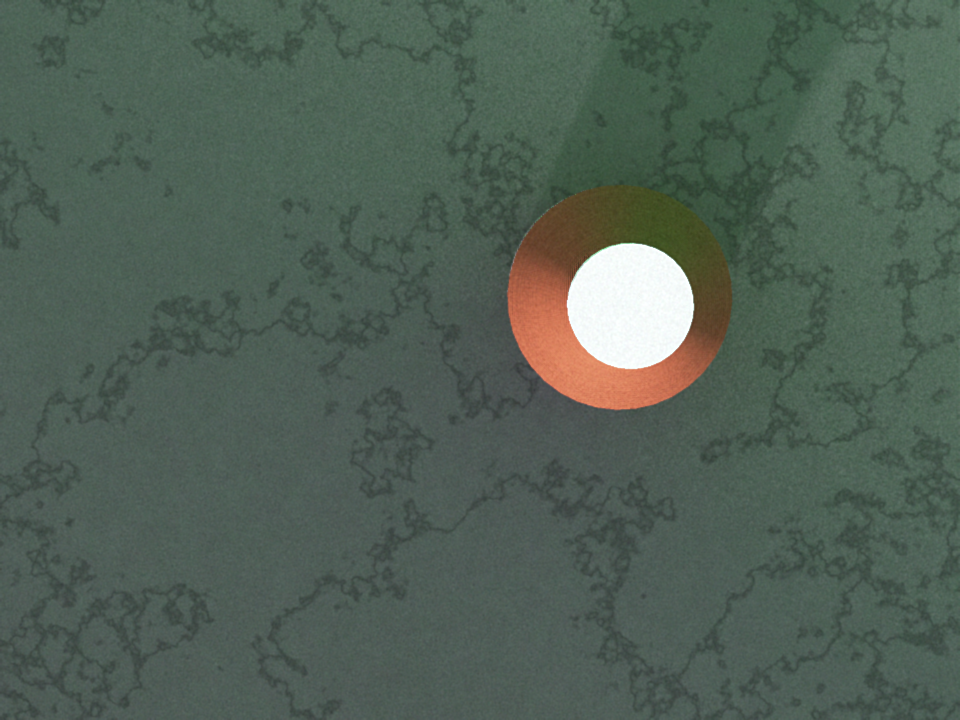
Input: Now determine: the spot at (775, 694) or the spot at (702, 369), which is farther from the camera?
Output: The spot at (775, 694).
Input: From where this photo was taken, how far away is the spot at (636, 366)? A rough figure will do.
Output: Roughly 824 millimetres.
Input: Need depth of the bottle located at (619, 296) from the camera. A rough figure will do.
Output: Roughly 823 millimetres.
